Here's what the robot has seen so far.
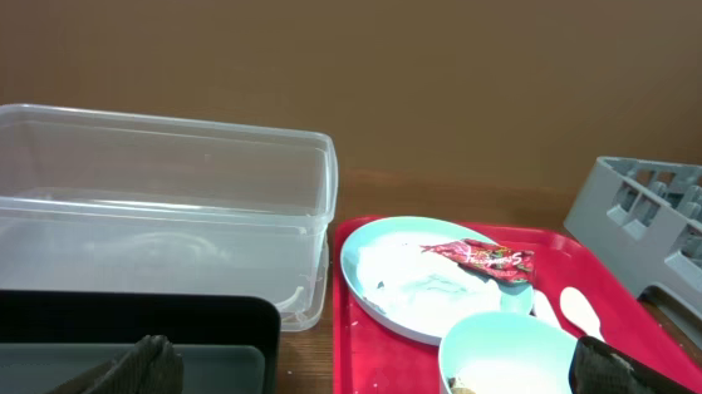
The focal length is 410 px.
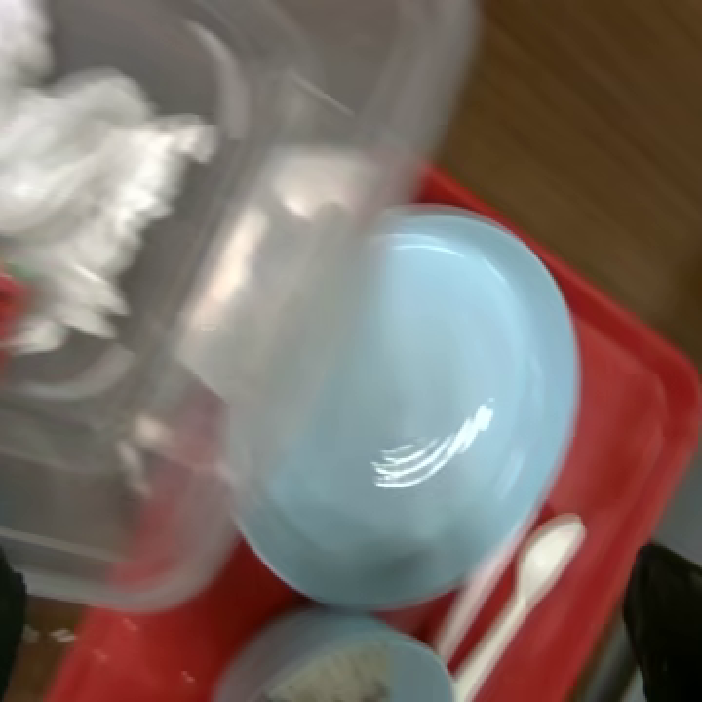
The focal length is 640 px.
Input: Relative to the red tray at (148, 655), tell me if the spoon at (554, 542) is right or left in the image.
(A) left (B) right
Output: B
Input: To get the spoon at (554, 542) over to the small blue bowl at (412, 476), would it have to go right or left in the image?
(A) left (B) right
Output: A
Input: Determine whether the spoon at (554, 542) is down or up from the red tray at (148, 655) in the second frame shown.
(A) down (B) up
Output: B
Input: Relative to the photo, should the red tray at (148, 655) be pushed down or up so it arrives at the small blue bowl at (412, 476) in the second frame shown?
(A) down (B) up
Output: B
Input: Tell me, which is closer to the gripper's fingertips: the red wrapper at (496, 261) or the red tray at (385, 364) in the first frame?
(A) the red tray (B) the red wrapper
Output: A
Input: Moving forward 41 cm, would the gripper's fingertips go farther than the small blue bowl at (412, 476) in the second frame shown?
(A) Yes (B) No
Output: A
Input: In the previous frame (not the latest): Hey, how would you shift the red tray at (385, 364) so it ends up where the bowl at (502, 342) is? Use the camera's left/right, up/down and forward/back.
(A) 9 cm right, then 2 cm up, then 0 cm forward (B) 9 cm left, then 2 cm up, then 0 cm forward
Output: A
